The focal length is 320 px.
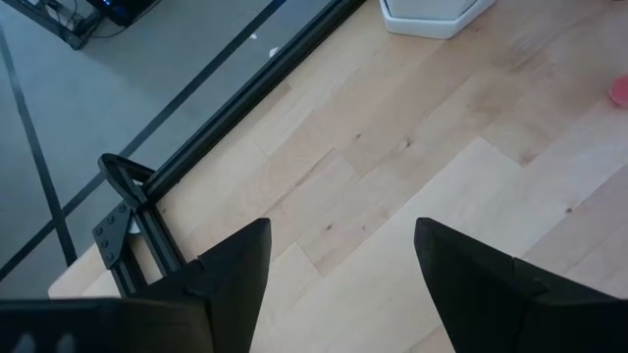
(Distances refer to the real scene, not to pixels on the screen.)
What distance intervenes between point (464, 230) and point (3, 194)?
106.18 inches

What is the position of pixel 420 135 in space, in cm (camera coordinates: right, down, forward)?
(10.1, -4.2, 30.8)

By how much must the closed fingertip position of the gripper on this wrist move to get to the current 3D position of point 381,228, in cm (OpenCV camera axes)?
(5.0, 2.7, 18.5)

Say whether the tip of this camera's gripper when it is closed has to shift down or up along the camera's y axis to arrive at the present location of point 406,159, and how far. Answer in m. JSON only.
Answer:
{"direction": "up", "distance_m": 0.038}

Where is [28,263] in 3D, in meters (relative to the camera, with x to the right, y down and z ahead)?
(-1.559, 0.456, 1.704)

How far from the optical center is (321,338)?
0.931ft

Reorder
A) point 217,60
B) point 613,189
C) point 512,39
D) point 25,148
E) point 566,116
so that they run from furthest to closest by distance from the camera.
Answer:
1. point 25,148
2. point 217,60
3. point 512,39
4. point 566,116
5. point 613,189

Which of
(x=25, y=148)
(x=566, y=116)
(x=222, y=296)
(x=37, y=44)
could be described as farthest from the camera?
(x=37, y=44)

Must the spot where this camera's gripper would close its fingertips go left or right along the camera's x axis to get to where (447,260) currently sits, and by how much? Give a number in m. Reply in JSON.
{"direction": "right", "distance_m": 0.025}

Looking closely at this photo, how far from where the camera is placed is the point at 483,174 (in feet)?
0.913

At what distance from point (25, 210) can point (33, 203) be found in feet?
0.248

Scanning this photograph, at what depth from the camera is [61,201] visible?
175.8 cm

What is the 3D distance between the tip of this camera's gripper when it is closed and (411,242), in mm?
192

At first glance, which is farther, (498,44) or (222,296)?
(498,44)

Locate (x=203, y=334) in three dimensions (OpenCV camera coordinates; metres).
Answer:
(-0.021, 0.029, 0.058)

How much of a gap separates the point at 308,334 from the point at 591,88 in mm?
328

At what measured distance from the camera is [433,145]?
301 millimetres

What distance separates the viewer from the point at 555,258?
243 mm

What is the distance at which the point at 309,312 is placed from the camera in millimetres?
294

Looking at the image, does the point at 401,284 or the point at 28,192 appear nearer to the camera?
the point at 401,284

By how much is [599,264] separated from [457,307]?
0.767 feet

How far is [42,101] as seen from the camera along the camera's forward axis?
83.83 inches

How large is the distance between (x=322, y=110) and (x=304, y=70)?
0.062 m

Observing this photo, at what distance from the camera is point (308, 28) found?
0.369 metres

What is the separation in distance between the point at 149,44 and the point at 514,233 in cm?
218.6

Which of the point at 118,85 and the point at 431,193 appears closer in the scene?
the point at 431,193

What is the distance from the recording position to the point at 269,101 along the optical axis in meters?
0.382
